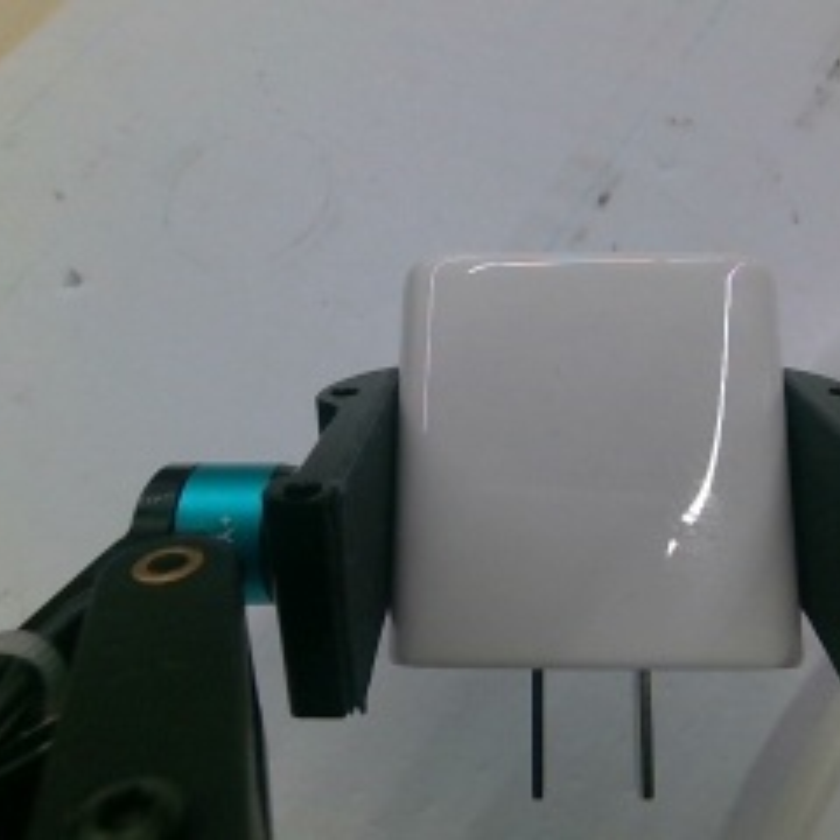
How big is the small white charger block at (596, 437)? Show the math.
True span ≈ 4.5 cm
Edge pixels: (596, 257), (596, 666)
Span in the image = 666 - 257 = 409 px
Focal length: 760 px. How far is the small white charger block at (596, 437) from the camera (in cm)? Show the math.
Distance from the camera = focal length · true span / span in the image = 760 · 4.5 / 409 = 8.4 cm
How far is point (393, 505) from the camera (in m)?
0.083
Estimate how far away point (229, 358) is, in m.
0.196
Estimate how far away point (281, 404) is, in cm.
18.9
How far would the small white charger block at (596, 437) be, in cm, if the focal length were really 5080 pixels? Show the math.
Distance from the camera = focal length · true span / span in the image = 5080 · 4.5 / 409 = 55.9 cm
